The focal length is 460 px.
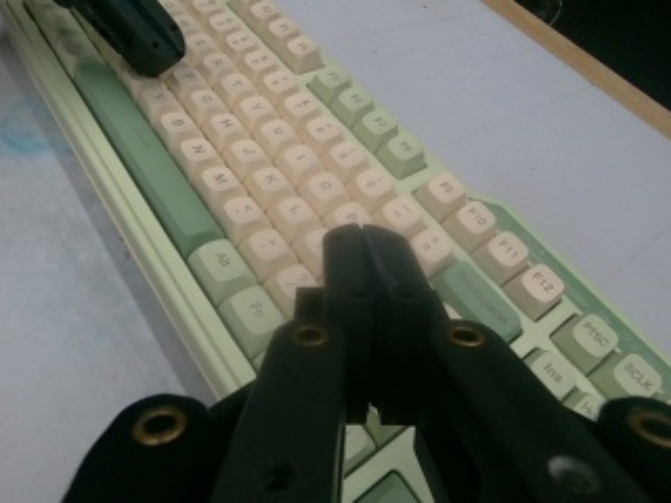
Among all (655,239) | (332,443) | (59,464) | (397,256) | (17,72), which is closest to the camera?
(332,443)

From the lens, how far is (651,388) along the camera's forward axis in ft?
0.54

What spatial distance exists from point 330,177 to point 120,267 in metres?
0.10

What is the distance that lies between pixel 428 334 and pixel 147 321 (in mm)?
133

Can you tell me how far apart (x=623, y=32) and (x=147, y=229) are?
184.3 centimetres

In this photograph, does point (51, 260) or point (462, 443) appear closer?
point (462, 443)

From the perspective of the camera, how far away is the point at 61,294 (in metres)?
0.17

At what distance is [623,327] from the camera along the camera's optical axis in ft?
0.62

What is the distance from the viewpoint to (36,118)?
0.22 meters

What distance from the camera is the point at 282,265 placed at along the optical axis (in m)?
0.17

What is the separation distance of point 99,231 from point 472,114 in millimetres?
248

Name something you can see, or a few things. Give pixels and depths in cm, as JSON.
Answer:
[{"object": "cream keys", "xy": [300, 162], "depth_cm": 20.1}]

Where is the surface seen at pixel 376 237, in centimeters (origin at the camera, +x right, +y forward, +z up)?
(1.0, 11.0, 0.3)

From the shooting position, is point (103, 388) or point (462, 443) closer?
point (462, 443)

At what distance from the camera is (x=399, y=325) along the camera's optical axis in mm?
80

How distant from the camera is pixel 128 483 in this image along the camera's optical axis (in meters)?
0.05

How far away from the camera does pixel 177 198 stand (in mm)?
178

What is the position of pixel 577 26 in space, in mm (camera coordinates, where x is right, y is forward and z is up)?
(870, 1650, 812)
